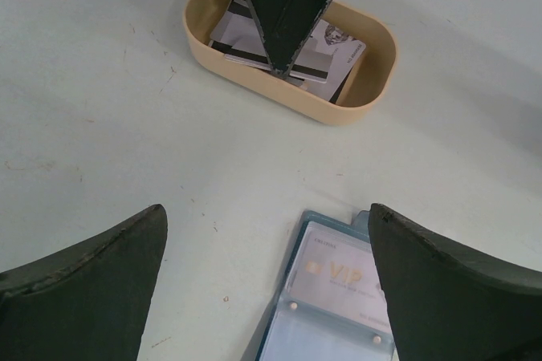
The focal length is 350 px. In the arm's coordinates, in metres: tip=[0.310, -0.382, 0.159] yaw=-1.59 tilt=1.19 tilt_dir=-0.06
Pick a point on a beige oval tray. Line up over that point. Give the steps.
Beige oval tray: at (364, 87)
Spot straight below the gripper: (254, 244)
Gap right in the picture ≈ 0.100 m
Gap up in the picture ≈ 0.140 m
Picture right, in the arm's axes = (cos(yaw), sin(yaw)) = (cos(-1.59), sin(-1.59)) = (-0.019, -1.000)
Picture up, in the arm's axes = (-sin(yaw), cos(yaw)) = (1.000, -0.019)
Move = gap right × picture right + gap up × picture up = 0.100 × (-0.019, -1.000) + 0.140 × (1.000, -0.019) = (0.138, -0.103) m
Target = tip + move = (0.310, -0.382) + (0.138, -0.103) = (0.448, -0.485) m
Length of the move = √(0.138² + (-0.103)²) = 0.172 m
Lined up before the move (within 0.02 m)? 0.172 ≥ 0.02, so no
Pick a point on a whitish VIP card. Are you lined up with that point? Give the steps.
Whitish VIP card: at (333, 284)
Spot straight below the gripper: (254, 244)
Gap right in the picture ≈ 0.062 m
Gap up in the picture ≈ -0.032 m
Picture right, in the arm's axes = (cos(yaw), sin(yaw)) = (cos(-1.59), sin(-1.59)) = (-0.019, -1.000)
Picture up, in the arm's axes = (-sin(yaw), cos(yaw)) = (1.000, -0.019)
Move = gap right × picture right + gap up × picture up = 0.062 × (-0.019, -1.000) + (-0.032) × (1.000, -0.019) = (-0.033, -0.061) m
Target = tip + move = (0.310, -0.382) + (-0.033, -0.061) = (0.277, -0.443) m
Length of the move = √((-0.033)² + (-0.061)²) = 0.069 m
Lined up (within 0.02 m)? 0.069 ≥ 0.02, so no
